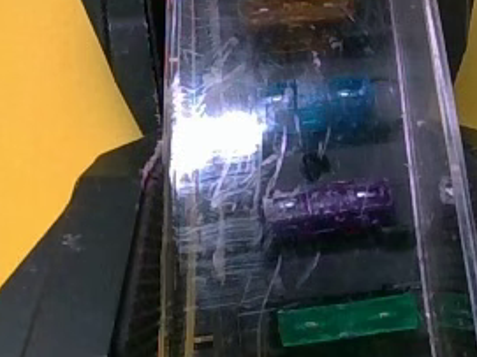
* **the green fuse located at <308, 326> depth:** 3 inches
